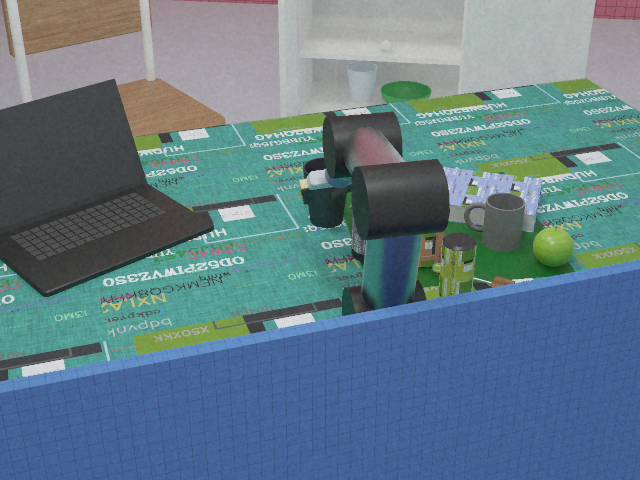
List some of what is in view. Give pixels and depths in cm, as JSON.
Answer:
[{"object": "can", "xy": [457, 264], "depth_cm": 150.3}]

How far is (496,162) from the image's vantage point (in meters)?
2.06

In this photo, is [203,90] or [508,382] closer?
[508,382]

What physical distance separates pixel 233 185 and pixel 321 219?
0.822 feet

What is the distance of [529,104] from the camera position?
2339 mm

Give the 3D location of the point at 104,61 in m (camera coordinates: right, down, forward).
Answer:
(-0.967, -0.801, 4.382)

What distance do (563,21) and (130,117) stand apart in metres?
1.18

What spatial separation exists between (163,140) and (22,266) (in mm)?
575

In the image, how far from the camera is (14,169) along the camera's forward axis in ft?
5.87

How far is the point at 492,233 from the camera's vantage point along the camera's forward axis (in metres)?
1.73

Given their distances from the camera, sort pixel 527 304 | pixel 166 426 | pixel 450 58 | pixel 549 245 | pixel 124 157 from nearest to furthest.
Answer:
pixel 166 426 → pixel 527 304 → pixel 549 245 → pixel 124 157 → pixel 450 58

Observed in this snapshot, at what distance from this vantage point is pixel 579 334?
4.125 feet

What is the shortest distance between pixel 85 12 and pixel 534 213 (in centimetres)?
149.4

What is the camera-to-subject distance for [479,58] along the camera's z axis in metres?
2.48

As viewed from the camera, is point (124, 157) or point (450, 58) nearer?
point (124, 157)

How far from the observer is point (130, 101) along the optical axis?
9.029 ft

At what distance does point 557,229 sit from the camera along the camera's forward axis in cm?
168.1

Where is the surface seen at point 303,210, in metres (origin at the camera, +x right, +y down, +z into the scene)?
(-0.032, -0.057, 1.876)
